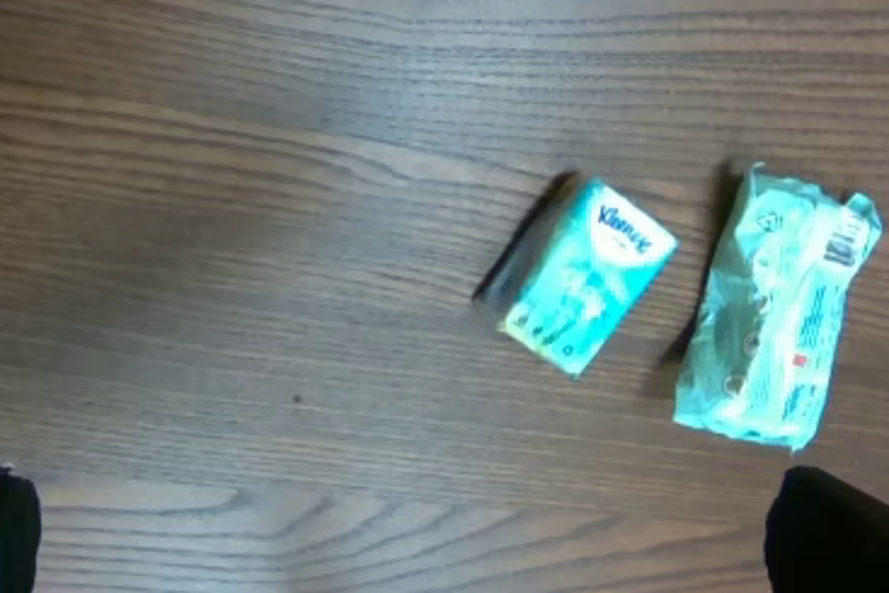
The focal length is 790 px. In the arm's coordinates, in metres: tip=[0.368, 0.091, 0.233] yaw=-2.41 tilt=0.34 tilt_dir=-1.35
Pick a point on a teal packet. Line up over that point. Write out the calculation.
Teal packet: pixel (798, 240)
Going straight down, the gripper lands at: (296, 205)
Gap right in the picture ≈ 0.217 m
Gap up in the picture ≈ -0.015 m
Picture right, in the arm's axes = (cos(yaw), sin(yaw)) = (cos(-2.41), sin(-2.41)) = (-0.744, -0.668)
Picture up, in the arm's axes = (-sin(yaw), cos(yaw)) = (0.668, -0.744)
Move = gap right · picture right + gap up · picture up = 0.217 · (-0.744, -0.668) + (-0.015) · (0.668, -0.744) = (-0.171, -0.134) m
Goal = tip + move = (0.368, 0.091) + (-0.171, -0.134) = (0.197, -0.043) m
Length of the move = √((-0.171)² + (-0.134)²) = 0.217 m
Lined up to begin with (within 0.02 m)? 0.217 ≥ 0.02, so no
